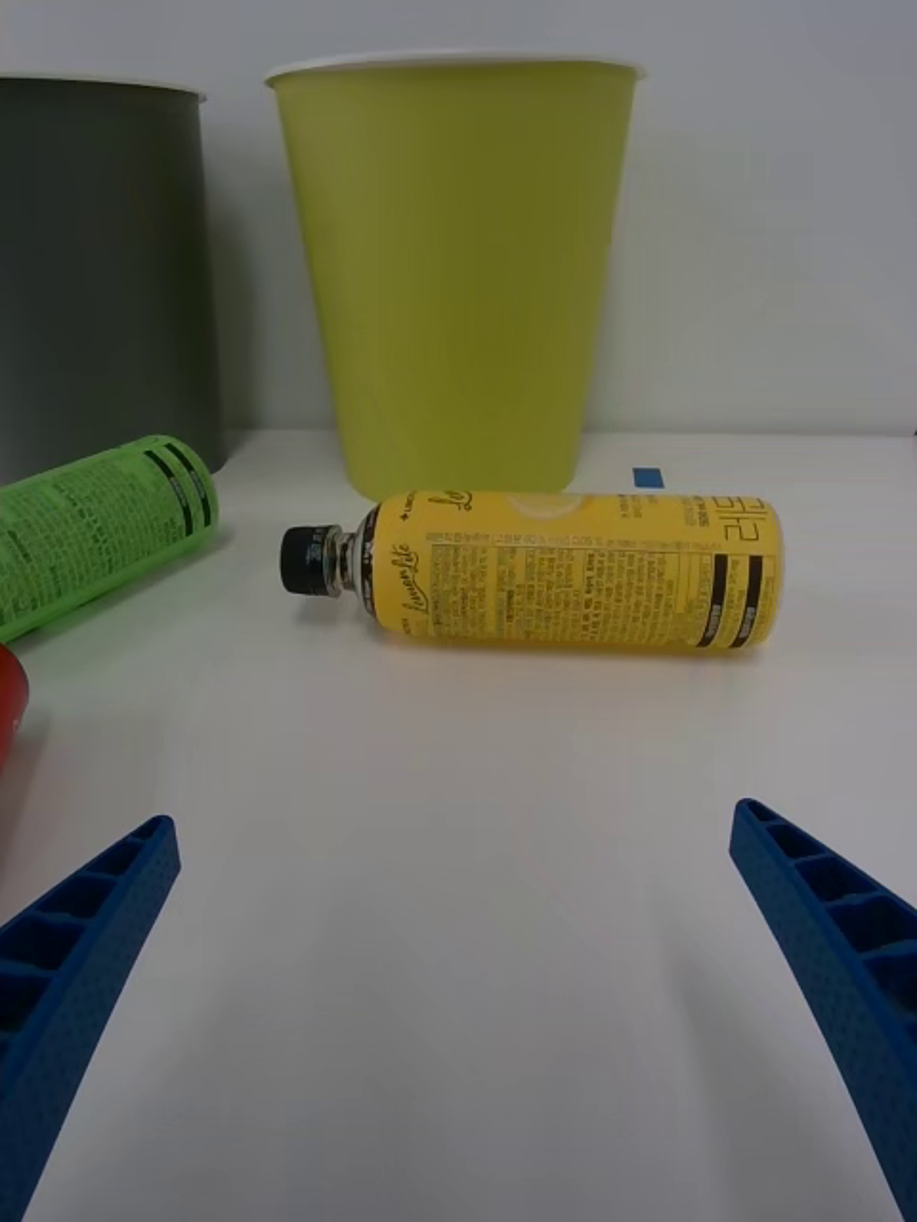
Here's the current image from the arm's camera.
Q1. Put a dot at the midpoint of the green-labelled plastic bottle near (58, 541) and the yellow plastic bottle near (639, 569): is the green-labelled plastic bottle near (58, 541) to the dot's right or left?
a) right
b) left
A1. b

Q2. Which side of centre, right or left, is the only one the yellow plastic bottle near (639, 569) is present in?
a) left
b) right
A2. b

